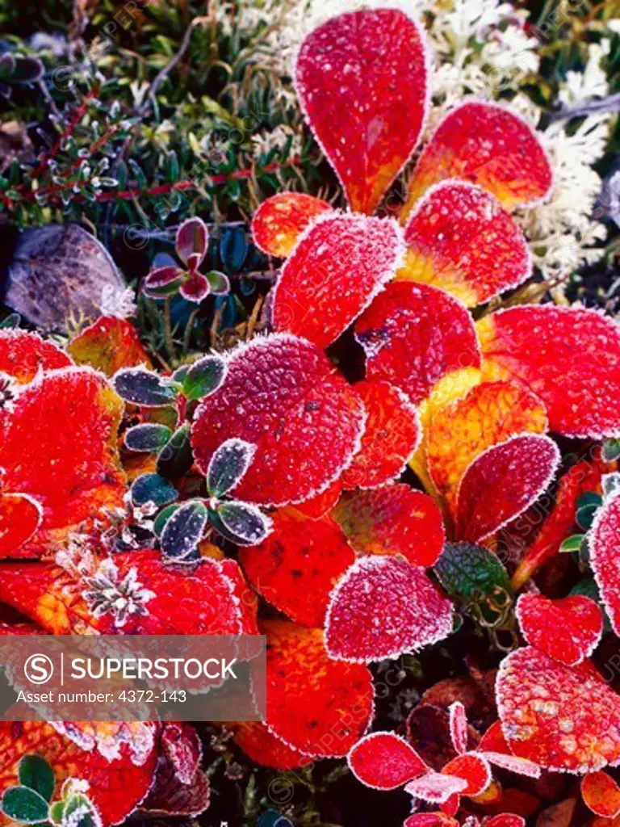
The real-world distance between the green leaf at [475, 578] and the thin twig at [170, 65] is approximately 95 millimetres.
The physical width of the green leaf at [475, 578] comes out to 8 millimetres.
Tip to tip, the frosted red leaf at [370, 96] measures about 29 millimetres.
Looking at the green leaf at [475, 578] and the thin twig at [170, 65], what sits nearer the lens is the green leaf.
